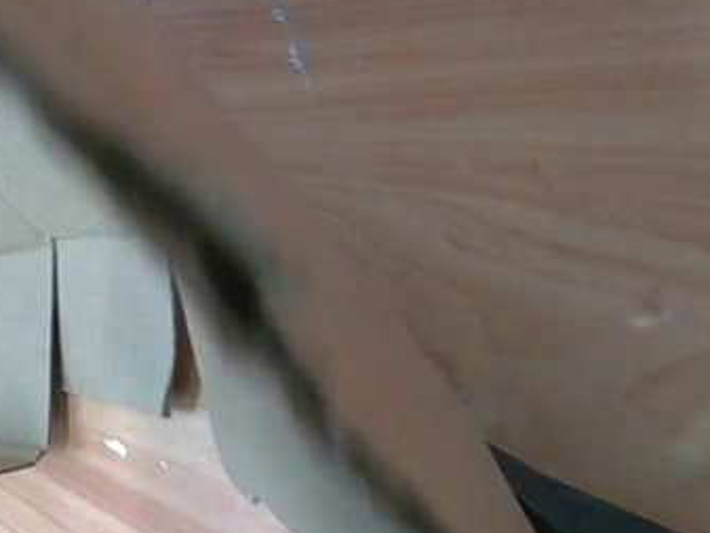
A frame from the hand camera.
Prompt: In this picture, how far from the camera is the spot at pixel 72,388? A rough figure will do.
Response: 21 cm

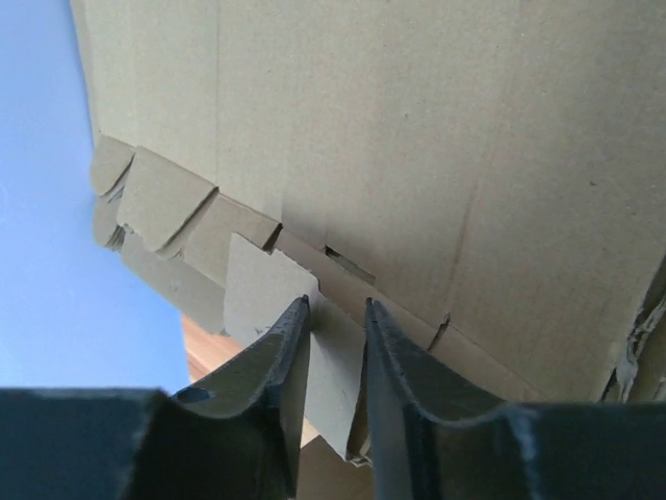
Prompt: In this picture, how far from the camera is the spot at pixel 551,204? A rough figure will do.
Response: 10 cm

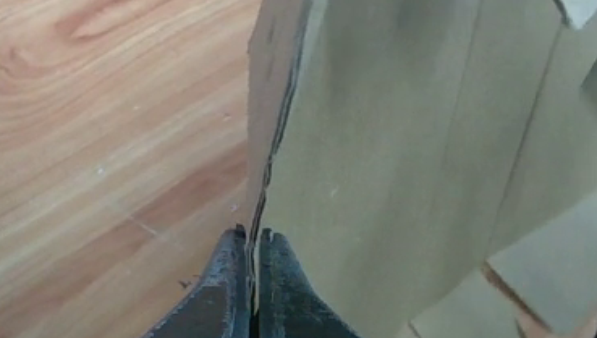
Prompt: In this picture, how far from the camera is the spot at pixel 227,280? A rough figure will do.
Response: 11 cm

